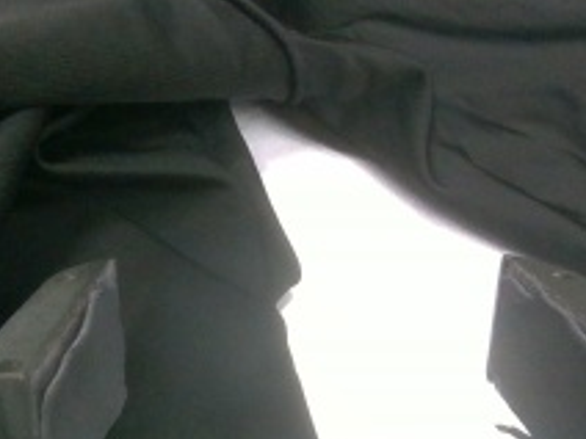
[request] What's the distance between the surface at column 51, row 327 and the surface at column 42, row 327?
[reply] 1 mm
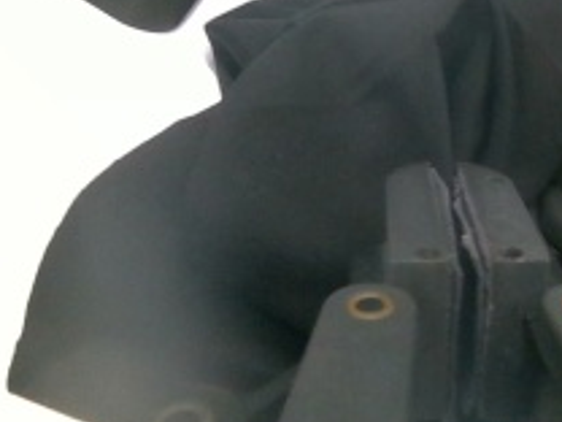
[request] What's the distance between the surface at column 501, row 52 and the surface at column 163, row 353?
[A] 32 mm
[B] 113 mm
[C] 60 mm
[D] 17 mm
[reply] B
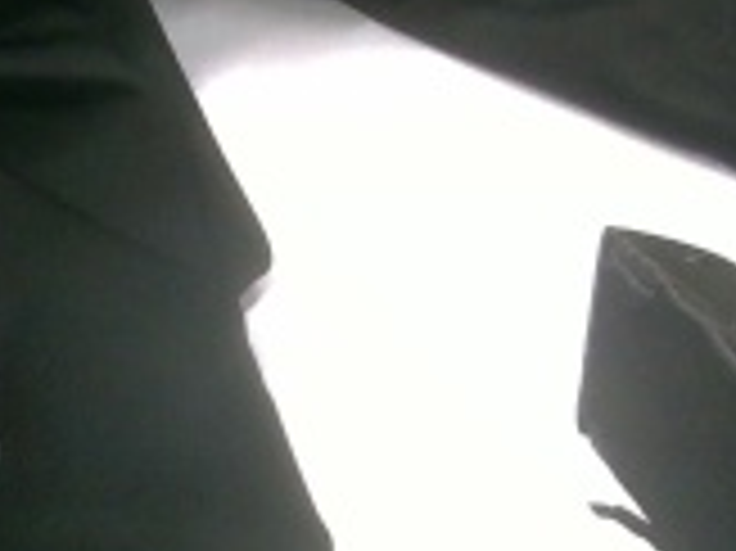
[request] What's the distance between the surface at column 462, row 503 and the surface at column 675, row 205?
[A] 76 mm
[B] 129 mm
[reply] A
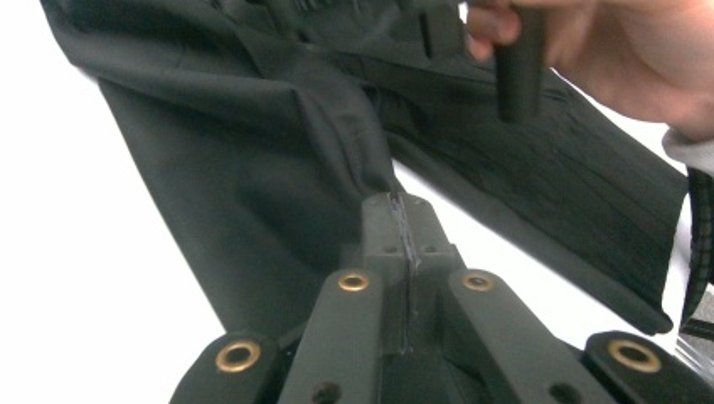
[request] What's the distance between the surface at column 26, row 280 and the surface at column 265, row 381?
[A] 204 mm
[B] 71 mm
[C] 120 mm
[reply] C
